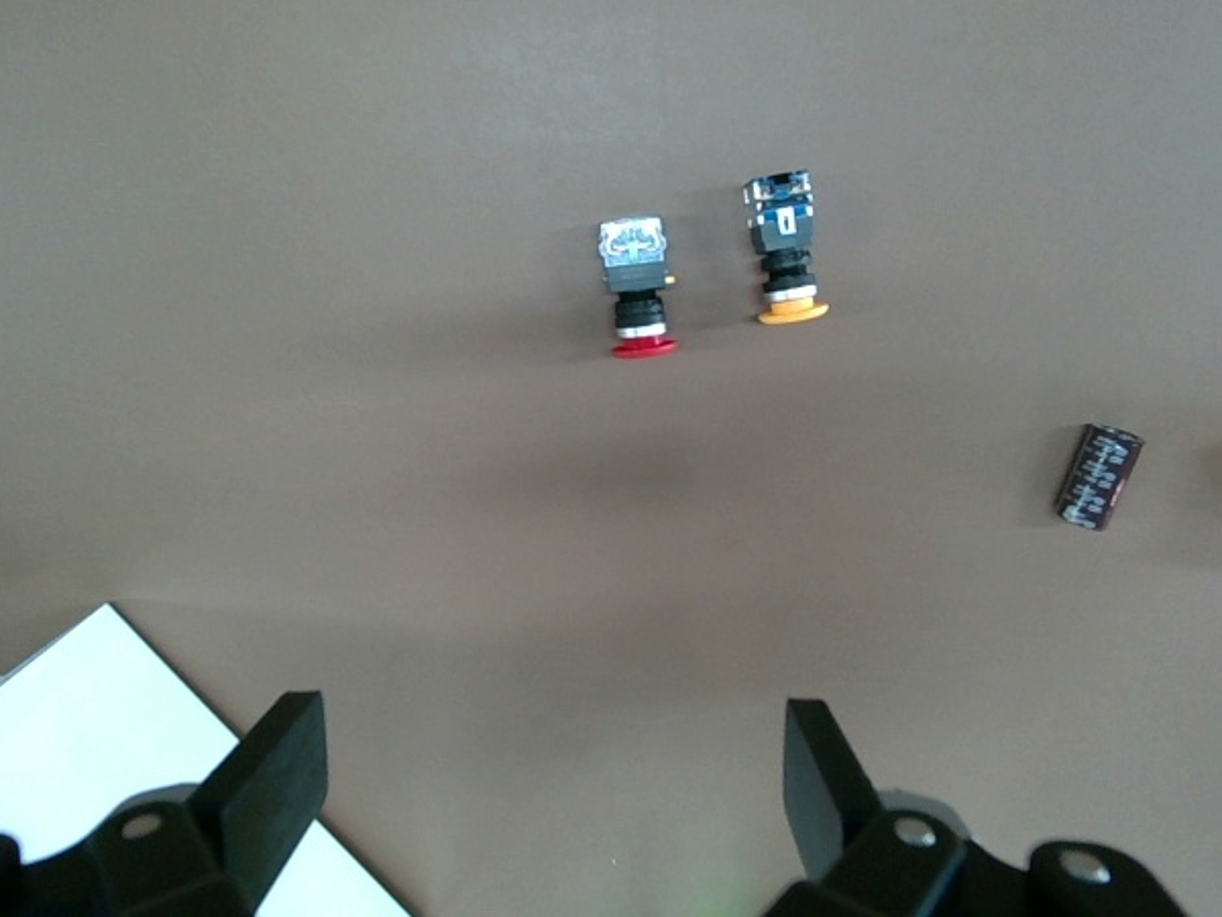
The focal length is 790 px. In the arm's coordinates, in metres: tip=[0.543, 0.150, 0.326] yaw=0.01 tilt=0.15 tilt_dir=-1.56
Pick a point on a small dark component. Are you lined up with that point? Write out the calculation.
Small dark component: at (1108, 449)
Where the gripper would land: (590, 386)
Error right in the picture ~ 0.315 m
Error up in the picture ~ -0.037 m
Picture right, in the arm's axes = (cos(yaw), sin(yaw)) = (cos(0.01), sin(0.01)) = (1.000, 0.010)
Picture up, in the arm's axes = (-sin(yaw), cos(yaw)) = (-0.010, 1.000)
Move = error right * picture right + error up * picture up = 0.315 * (1.000, 0.010) + (-0.037) * (-0.010, 1.000) = (0.315, -0.034) m
Goal = tip + move = (0.543, 0.150) + (0.315, -0.034) = (0.858, 0.116) m
Distance to move = sqrt(0.315**2 + (-0.034)**2) = 0.317 m
Lined up (within 0.02 m)? 0.317 >= 0.02, so no
